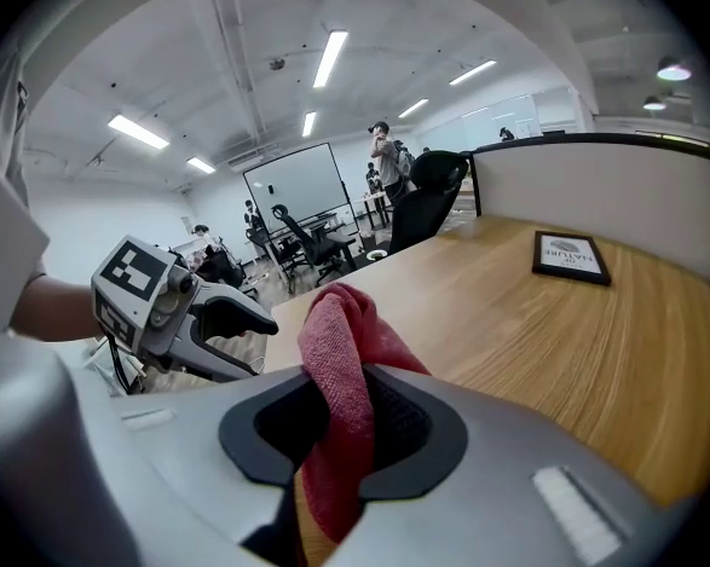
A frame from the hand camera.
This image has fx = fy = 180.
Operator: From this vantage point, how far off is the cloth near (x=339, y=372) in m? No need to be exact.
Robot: ~0.1 metres
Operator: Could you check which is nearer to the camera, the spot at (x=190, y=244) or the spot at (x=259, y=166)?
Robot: the spot at (x=259, y=166)
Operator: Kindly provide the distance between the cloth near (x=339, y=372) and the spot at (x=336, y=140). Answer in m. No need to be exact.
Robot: ~5.8 metres
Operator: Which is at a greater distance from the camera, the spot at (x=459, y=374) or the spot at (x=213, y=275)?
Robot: the spot at (x=213, y=275)
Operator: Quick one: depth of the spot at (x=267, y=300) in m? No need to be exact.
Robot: ~2.6 metres
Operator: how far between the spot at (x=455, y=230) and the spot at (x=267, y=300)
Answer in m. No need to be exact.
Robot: ~2.7 metres
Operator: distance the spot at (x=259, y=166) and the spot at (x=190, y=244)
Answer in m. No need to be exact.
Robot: ~4.0 metres
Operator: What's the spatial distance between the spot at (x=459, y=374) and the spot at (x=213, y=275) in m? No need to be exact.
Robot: ~2.8 metres
